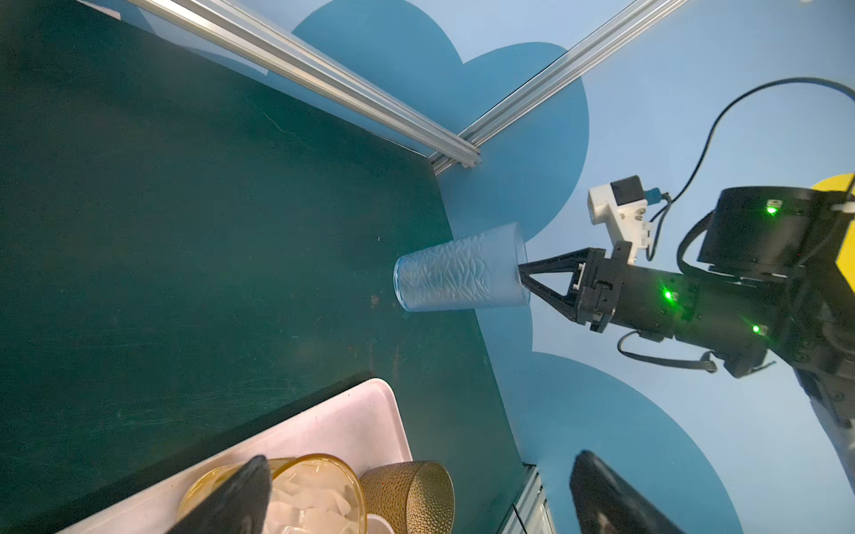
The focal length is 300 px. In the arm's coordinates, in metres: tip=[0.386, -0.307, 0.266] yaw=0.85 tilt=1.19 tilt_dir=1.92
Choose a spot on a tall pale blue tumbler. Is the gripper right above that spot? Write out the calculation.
Tall pale blue tumbler: pixel (464, 273)
Spot straight below the gripper: (184, 454)
Gap right in the image ≈ 0.167 m
Gap up in the image ≈ 0.163 m
Image right, in the arm's axes = (cos(yaw), sin(yaw)) = (cos(0.85), sin(0.85)) = (0.660, 0.751)
Image up, in the arm's axes = (-sin(yaw), cos(yaw)) = (-0.751, 0.660)
Move = gap right · image right + gap up · image up = 0.167 · (0.660, 0.751) + 0.163 · (-0.751, 0.660) = (-0.012, 0.233) m
New position = tip + move = (0.386, -0.307) + (-0.012, 0.233) = (0.374, -0.074) m
Length of the move = √((-0.012)² + 0.233²) = 0.233 m
Lined up (within 0.02 m)? 0.233 ≥ 0.02, so no
